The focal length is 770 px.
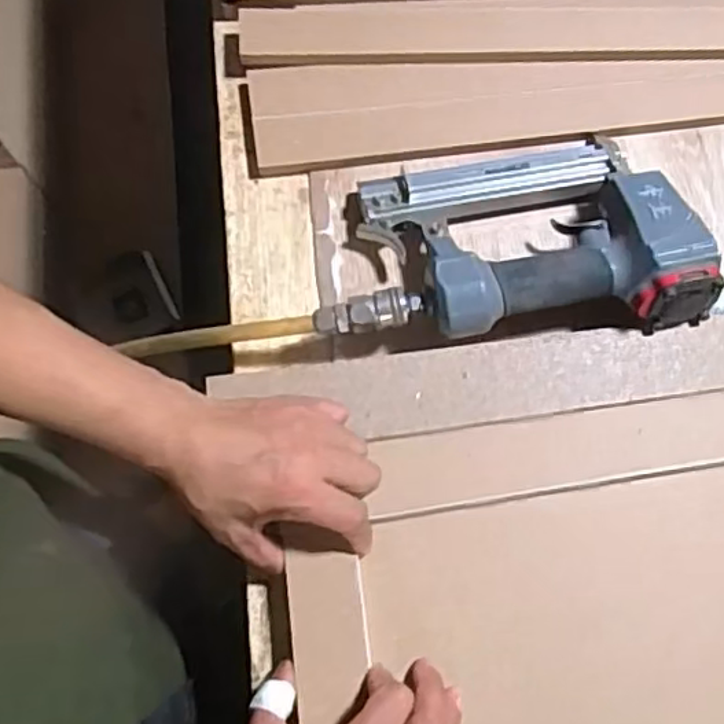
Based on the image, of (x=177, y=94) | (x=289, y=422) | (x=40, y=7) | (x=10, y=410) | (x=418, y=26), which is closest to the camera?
(x=10, y=410)

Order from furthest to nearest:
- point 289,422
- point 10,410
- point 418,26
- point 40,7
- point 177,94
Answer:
1. point 177,94
2. point 40,7
3. point 418,26
4. point 289,422
5. point 10,410

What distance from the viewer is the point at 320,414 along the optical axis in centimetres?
46.9

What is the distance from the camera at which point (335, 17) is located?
0.579 metres

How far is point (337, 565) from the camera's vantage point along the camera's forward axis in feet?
1.550

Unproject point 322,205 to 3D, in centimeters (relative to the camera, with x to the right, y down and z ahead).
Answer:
(-2.7, -11.6, 56.8)

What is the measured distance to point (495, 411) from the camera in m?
0.484

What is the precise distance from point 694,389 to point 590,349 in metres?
0.073

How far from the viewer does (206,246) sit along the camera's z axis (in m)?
1.970

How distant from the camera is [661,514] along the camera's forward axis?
49.0 centimetres

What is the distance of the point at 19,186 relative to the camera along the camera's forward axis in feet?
4.129

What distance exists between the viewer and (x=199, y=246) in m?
1.969

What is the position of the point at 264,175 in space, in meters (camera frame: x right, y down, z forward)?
(-0.070, -0.139, 0.575)

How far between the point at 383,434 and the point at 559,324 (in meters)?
0.142

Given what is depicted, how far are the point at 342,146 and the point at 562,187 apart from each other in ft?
0.534

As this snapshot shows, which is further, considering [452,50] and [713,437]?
[452,50]

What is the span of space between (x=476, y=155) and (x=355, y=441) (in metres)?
0.238

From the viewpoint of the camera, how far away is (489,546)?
48.9cm

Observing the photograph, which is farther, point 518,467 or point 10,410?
point 518,467

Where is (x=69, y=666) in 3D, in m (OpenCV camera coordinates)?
(-0.128, 0.136, 0.384)

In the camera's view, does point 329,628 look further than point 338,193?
No

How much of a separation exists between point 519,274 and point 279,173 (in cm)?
20.1

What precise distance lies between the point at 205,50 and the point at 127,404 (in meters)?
1.625
